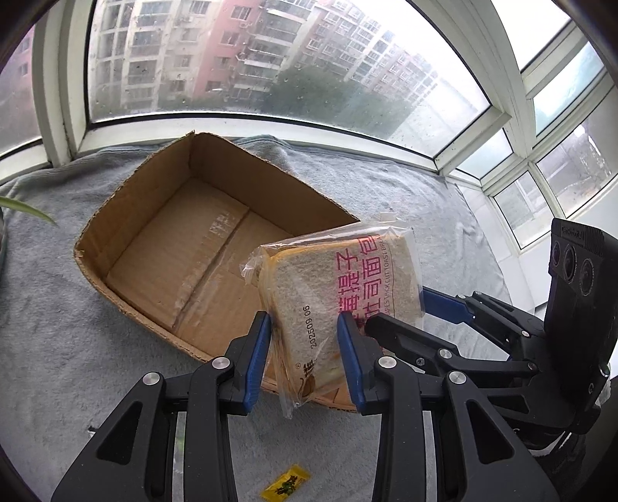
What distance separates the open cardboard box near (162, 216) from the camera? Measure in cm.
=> 20.2 centimeters
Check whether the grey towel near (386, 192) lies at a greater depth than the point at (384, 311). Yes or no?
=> Yes
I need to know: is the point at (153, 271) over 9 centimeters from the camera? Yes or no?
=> Yes
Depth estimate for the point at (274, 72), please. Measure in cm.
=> 24.9 centimeters
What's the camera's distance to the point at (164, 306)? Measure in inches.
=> 6.7 inches
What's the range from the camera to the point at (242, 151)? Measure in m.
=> 0.208 meters
